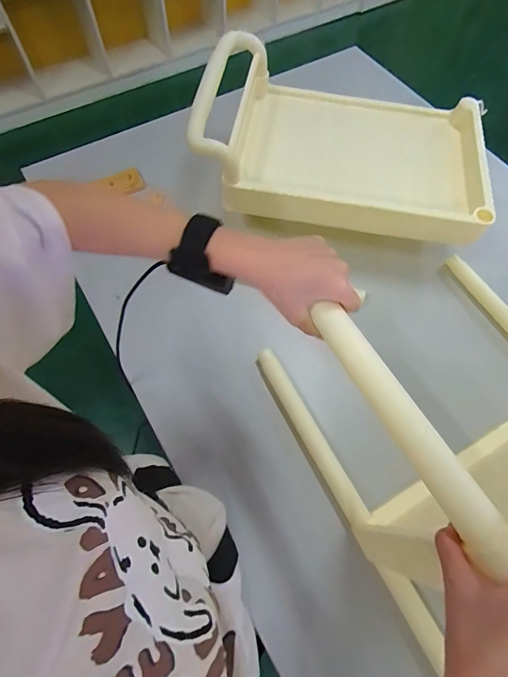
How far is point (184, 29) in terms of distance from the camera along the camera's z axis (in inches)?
79.61

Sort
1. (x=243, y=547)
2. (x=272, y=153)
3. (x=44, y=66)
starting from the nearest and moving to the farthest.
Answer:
(x=243, y=547) → (x=272, y=153) → (x=44, y=66)

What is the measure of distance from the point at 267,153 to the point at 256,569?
2.395ft

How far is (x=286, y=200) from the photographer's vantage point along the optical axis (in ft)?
2.02

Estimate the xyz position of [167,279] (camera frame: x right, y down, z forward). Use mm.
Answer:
(-134, -92, 546)

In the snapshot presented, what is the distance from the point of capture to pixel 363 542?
51.9 cm

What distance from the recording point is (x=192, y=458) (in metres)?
0.64

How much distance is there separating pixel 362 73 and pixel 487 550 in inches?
45.72

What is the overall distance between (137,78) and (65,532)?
2.64 m

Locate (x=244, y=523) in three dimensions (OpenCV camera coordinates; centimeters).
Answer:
(-1.8, 30.3, 62.2)

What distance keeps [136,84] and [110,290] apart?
7.722ft

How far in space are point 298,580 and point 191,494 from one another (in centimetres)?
25.7

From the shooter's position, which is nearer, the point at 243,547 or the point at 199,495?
the point at 199,495

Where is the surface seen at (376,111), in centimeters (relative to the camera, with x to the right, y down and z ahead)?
(26.3, -49.3, 74.6)

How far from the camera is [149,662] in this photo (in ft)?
0.62

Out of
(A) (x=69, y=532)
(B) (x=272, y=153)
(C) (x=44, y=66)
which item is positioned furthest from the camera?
(C) (x=44, y=66)

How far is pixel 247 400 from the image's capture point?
25.92 inches

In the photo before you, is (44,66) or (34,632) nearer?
(34,632)

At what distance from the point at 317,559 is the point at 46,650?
50.6cm

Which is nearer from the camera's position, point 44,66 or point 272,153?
point 272,153

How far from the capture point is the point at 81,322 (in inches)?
20.75

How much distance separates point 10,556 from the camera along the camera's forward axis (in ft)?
0.55

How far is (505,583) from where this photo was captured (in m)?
0.24
